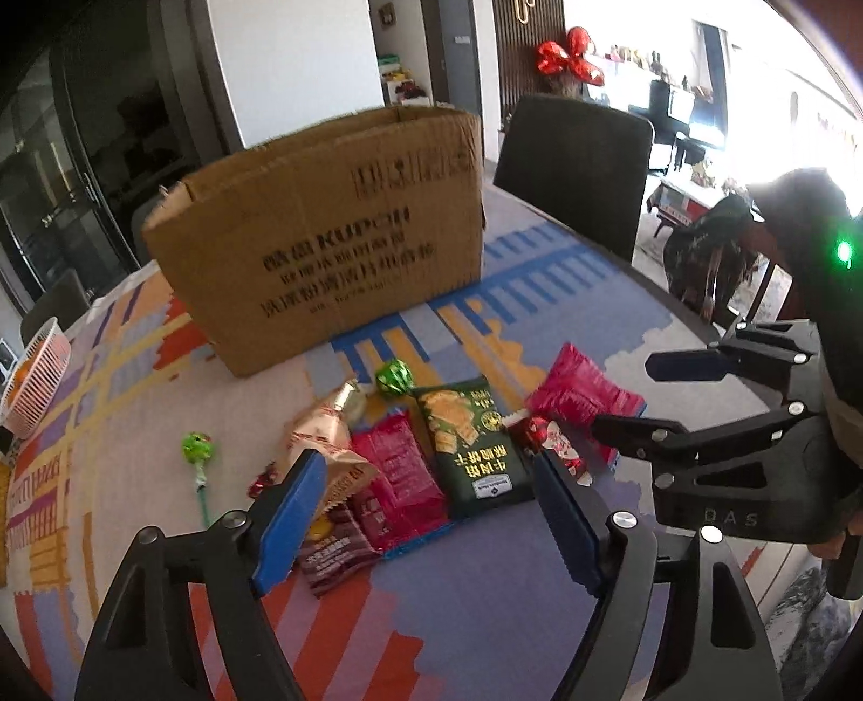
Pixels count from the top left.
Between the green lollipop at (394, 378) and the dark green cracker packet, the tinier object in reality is the green lollipop.
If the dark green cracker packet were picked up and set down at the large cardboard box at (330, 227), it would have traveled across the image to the left.
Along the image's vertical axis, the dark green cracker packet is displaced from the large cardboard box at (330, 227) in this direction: down.
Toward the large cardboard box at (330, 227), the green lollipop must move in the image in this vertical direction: up.
